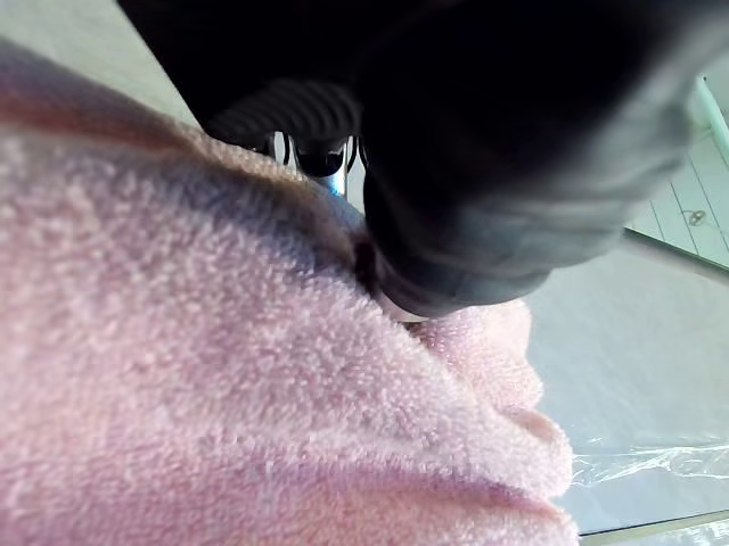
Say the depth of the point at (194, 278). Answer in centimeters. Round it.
8 cm.

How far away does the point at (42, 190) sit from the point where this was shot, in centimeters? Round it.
7 cm.

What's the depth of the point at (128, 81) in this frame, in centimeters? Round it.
12 cm.

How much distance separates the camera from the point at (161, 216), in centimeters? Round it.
8 cm.

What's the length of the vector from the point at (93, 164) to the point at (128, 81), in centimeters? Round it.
7 cm.

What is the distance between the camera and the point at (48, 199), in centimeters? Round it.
7 cm.

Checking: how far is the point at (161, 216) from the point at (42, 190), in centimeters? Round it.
2 cm.

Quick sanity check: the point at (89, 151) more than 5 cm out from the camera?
Yep.

